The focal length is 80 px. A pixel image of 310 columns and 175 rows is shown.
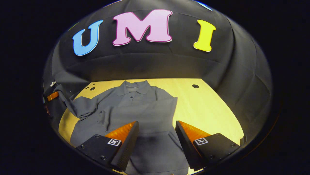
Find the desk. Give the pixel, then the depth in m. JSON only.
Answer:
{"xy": [208, 107], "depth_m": 0.344}

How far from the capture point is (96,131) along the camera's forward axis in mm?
207

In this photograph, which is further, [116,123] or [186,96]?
[186,96]

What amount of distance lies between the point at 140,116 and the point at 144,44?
43.9 centimetres

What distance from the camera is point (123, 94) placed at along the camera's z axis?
1.448ft

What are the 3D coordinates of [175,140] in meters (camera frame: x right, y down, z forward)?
(0.069, 0.200, 0.207)

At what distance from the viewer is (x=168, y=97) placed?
40.1 centimetres

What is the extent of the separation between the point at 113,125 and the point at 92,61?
0.516 metres

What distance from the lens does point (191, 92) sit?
46.1 cm

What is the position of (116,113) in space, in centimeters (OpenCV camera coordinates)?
(-18.1, 12.7, 30.7)

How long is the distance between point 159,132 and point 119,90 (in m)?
0.382

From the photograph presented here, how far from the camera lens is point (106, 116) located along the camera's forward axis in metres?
0.283

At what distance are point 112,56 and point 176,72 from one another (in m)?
0.487

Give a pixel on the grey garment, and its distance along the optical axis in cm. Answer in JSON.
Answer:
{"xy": [145, 107], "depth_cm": 35.6}

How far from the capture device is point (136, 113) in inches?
12.52

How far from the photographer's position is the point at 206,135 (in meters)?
0.072

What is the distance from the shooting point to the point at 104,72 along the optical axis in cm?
50.7

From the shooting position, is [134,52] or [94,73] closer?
[134,52]

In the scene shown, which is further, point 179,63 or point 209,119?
point 179,63
